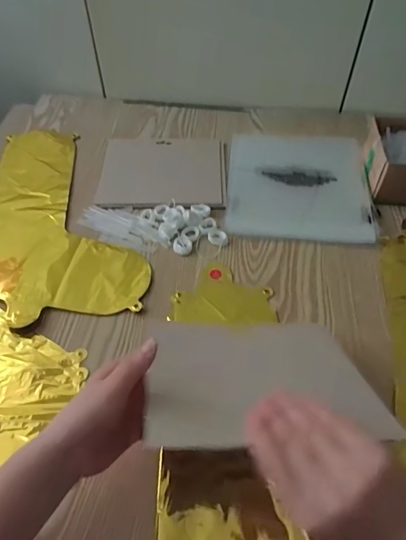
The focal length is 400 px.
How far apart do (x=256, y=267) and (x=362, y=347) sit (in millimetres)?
163

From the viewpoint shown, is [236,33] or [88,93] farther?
[88,93]

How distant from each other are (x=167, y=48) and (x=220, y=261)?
431 mm

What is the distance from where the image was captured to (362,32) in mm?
686

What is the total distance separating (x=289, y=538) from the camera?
0.339m

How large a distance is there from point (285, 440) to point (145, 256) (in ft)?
1.106

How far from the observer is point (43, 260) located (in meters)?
0.535

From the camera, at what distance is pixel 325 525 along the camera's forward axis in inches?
9.01

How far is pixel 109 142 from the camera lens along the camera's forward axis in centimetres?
71.5

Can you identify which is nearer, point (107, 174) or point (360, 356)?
point (360, 356)

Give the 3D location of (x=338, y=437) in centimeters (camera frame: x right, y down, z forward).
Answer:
(8.6, 10.7, 25.5)

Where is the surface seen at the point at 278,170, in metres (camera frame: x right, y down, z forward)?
(0.122, -0.161, 0.651)

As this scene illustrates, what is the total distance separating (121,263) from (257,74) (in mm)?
438

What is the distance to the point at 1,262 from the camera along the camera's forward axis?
1.753 feet

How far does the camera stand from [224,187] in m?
0.625

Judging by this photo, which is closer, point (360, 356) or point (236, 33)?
point (360, 356)

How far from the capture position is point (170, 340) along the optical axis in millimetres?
421

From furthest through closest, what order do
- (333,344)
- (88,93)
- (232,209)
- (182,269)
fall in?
1. (88,93)
2. (232,209)
3. (182,269)
4. (333,344)

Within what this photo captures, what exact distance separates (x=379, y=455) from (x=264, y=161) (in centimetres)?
51.1

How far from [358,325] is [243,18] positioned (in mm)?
541

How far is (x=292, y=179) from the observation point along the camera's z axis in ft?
2.100

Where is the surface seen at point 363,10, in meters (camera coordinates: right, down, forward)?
(0.261, -0.422, 0.664)

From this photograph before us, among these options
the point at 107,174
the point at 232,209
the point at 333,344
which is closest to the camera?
the point at 333,344
